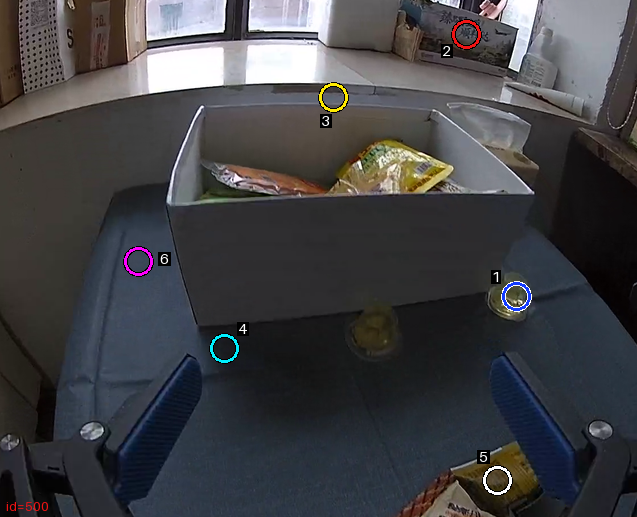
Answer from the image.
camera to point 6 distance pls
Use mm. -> About 334 mm
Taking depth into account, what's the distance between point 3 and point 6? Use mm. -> About 319 mm
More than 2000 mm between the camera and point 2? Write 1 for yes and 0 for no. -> 0
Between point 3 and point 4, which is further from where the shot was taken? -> Point 3
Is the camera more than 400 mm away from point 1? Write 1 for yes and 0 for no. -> 0
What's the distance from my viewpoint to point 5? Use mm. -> About 171 mm
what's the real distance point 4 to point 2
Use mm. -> About 854 mm
